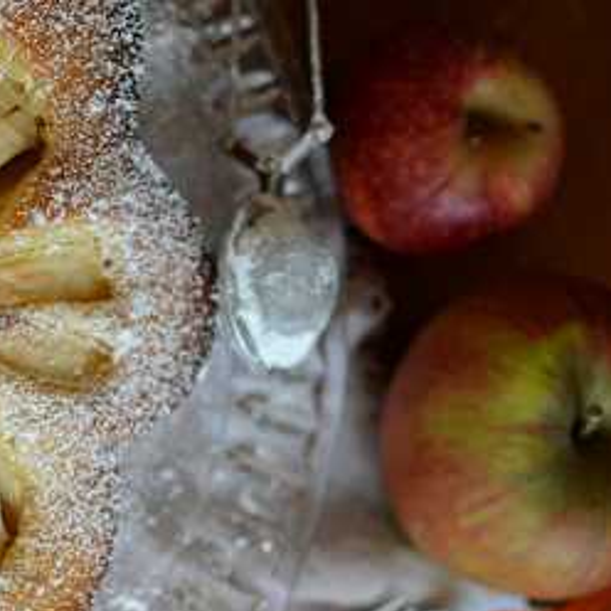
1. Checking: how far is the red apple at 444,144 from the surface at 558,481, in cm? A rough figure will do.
10 centimeters
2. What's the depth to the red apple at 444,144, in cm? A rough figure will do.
67 centimeters
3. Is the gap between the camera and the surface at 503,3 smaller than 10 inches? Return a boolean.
false
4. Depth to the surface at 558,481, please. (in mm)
664 millimeters
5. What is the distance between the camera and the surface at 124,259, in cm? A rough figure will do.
60 centimeters
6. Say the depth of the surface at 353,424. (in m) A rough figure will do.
0.72 meters
